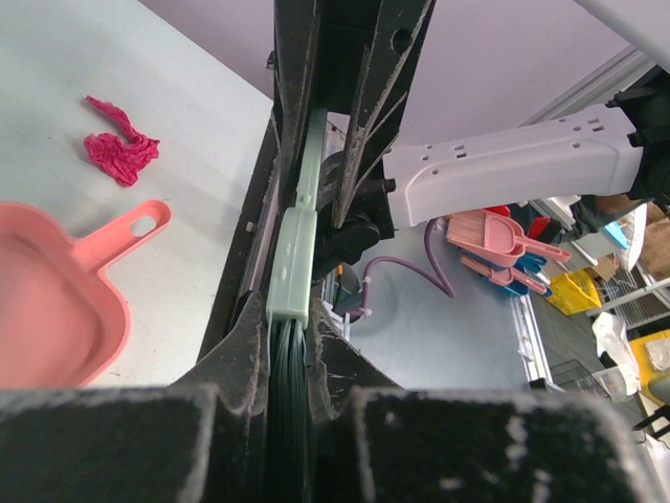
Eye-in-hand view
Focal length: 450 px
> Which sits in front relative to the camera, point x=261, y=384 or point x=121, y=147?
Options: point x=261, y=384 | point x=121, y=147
point x=261, y=384
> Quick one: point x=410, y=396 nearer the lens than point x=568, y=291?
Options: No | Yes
Yes
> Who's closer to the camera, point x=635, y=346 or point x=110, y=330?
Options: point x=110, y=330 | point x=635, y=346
point x=110, y=330
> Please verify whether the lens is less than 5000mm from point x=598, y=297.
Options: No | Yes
Yes
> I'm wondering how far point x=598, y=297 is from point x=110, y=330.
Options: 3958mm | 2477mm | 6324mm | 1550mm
3958mm
